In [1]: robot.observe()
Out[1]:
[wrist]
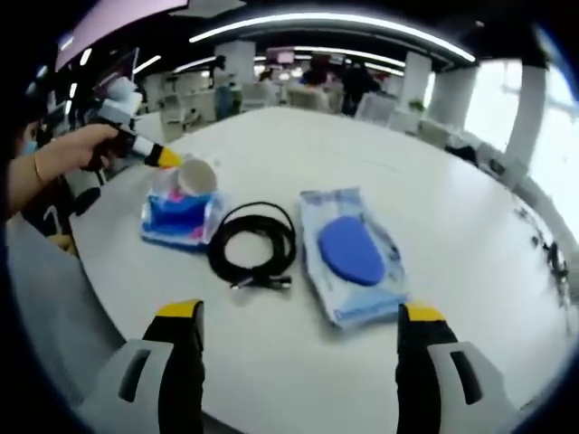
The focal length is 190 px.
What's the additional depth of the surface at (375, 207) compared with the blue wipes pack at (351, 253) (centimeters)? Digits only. 10.0
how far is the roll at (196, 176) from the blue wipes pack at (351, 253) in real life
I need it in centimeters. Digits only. 26.4
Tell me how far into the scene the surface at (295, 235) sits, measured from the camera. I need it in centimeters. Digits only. 23.9
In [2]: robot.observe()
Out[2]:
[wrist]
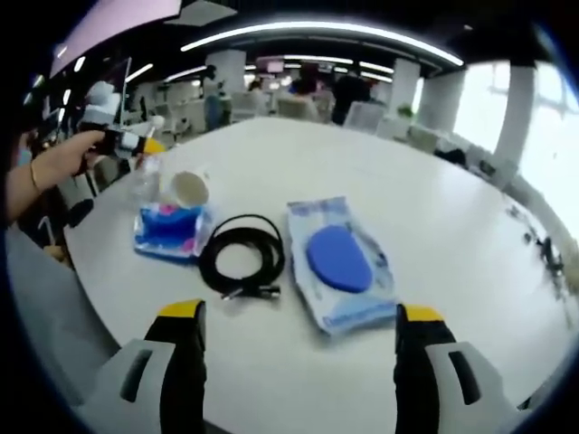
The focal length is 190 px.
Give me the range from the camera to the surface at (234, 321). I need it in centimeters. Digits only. 17.1
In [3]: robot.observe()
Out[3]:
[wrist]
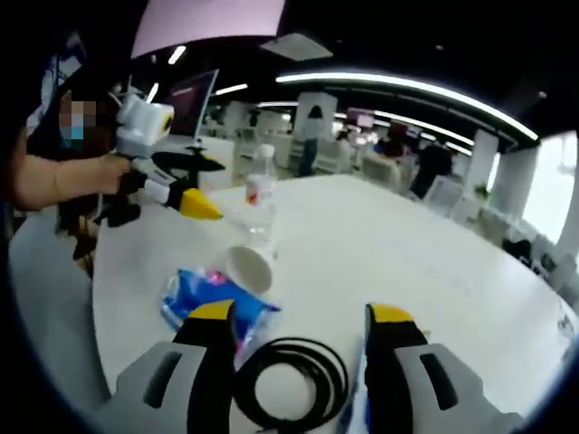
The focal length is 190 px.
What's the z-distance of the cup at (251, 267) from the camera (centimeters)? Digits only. 23.8
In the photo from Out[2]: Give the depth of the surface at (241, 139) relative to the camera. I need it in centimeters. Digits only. 64.8
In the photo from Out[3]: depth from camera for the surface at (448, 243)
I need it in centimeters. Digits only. 50.0
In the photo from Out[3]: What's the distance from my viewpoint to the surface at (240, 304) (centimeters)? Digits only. 21.8
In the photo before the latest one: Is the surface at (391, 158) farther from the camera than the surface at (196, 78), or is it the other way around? surface at (196, 78)
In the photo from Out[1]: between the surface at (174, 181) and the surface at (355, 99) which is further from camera surface at (355, 99)
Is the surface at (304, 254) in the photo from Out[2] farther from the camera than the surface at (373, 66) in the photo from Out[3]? No
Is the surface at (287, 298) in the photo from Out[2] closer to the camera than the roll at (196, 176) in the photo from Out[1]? Yes
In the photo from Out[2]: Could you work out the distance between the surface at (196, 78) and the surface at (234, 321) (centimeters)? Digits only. 595.7
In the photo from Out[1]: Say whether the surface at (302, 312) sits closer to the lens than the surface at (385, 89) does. Yes
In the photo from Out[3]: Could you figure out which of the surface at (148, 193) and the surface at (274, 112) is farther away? surface at (274, 112)
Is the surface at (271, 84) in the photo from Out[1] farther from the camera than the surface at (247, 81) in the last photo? No
